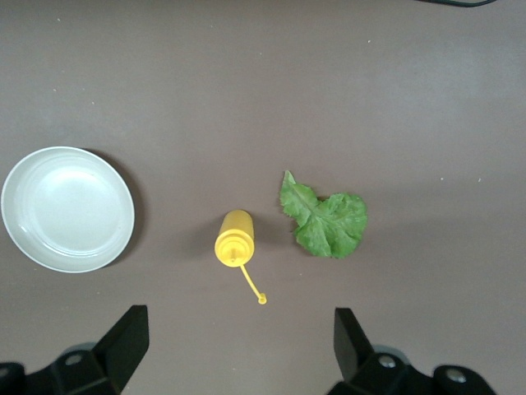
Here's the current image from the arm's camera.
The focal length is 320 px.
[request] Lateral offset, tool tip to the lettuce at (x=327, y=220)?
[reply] 11.6 cm right.
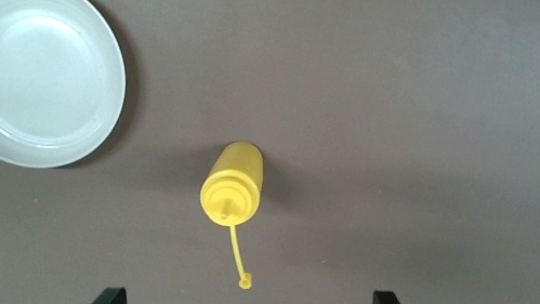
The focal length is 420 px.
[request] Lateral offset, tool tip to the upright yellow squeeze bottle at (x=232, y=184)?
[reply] 2.7 cm left.
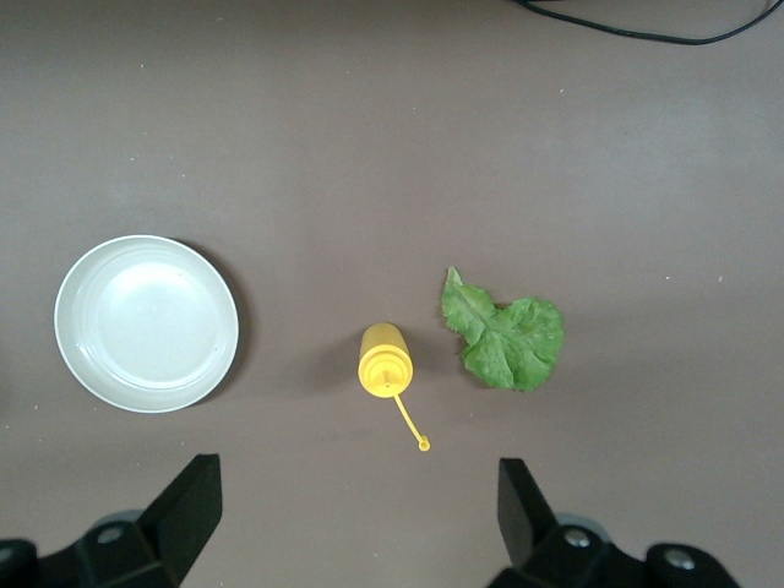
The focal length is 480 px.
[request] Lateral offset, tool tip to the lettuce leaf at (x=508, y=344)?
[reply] 14.6 cm right.
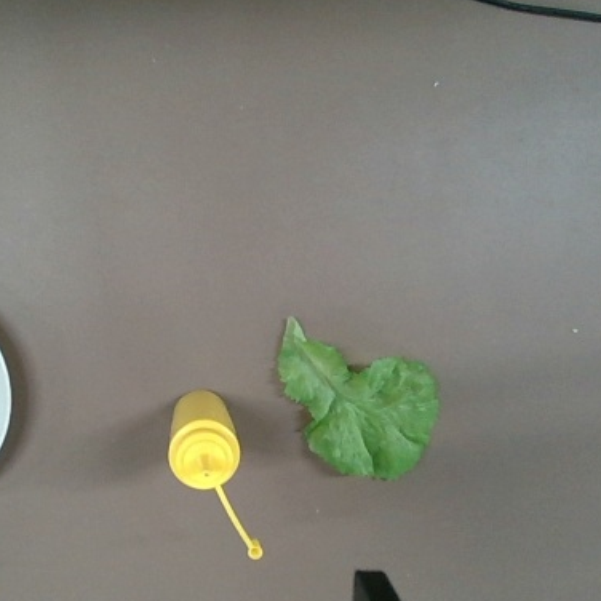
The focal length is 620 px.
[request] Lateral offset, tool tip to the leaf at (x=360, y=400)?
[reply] 13.9 cm right.
